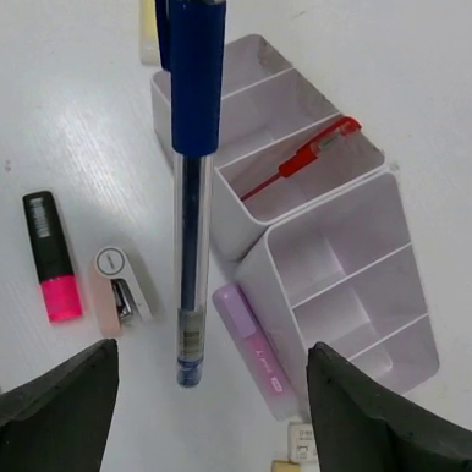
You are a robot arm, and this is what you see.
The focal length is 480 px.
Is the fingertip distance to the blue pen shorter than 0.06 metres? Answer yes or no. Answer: No
